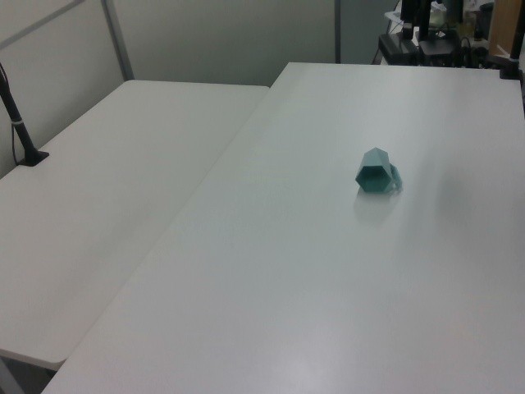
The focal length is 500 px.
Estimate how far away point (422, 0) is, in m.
1.074
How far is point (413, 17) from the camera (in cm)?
100.7
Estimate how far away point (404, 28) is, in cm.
104.0
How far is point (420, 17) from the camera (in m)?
1.109
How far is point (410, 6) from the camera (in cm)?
99.7
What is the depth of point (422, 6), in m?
1.097
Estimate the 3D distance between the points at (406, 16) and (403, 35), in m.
0.047
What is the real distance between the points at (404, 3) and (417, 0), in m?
0.043
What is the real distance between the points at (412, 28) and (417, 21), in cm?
9.4
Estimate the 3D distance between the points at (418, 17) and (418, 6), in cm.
9.6
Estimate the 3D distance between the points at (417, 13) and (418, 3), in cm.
9.1
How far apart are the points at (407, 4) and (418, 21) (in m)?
0.132
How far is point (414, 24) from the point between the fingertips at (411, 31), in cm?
4.3
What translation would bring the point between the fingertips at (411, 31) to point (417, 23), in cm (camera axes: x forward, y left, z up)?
2.6, -2.2, 2.7
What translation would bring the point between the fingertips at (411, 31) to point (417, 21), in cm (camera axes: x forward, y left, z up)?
2.5, -2.0, 3.0
